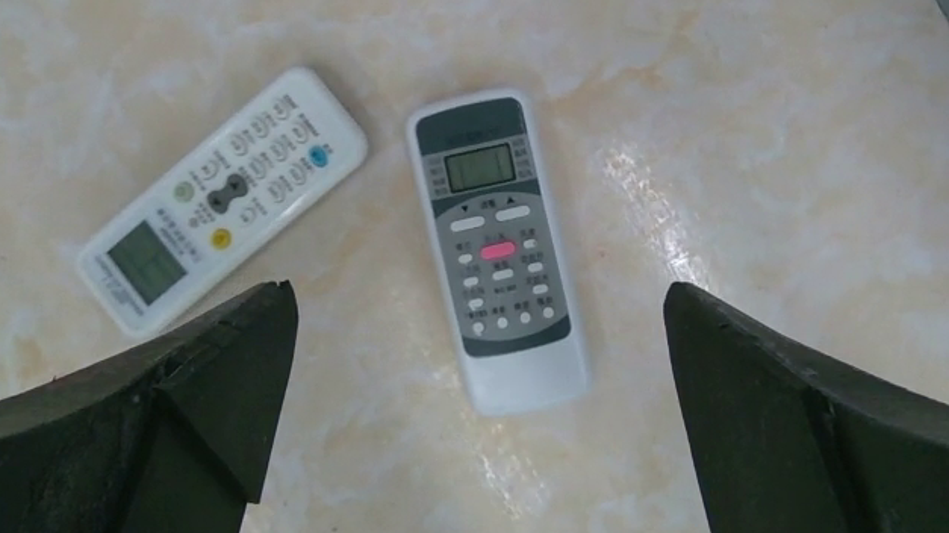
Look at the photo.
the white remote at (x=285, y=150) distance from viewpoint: 10.5 inches
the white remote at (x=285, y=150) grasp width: 1.9 inches
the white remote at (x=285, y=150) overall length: 5.1 inches
